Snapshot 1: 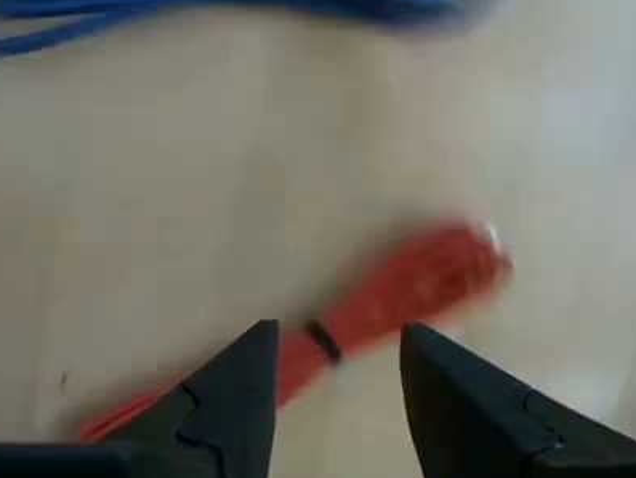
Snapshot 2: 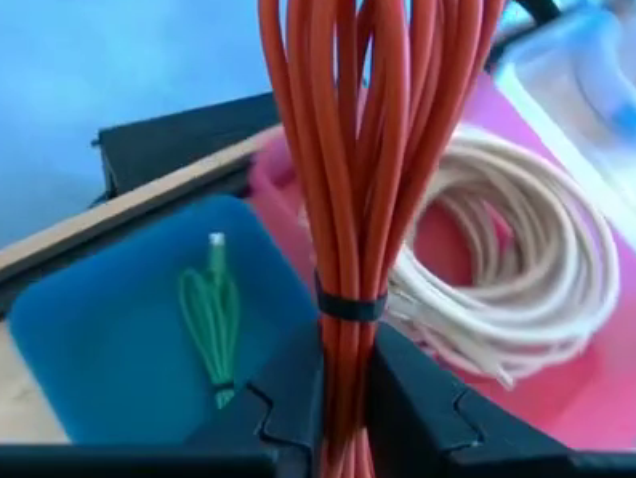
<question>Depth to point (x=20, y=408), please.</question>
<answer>260 mm</answer>
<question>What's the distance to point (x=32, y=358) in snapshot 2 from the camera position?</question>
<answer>222 mm</answer>
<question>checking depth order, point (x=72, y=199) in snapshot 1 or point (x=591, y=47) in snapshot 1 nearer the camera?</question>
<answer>Point (x=72, y=199) in snapshot 1</answer>
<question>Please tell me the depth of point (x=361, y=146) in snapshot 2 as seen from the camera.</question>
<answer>86 mm</answer>
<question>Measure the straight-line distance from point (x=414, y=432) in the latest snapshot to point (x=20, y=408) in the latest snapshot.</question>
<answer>264 mm</answer>
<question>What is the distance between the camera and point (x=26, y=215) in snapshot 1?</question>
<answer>136 mm</answer>
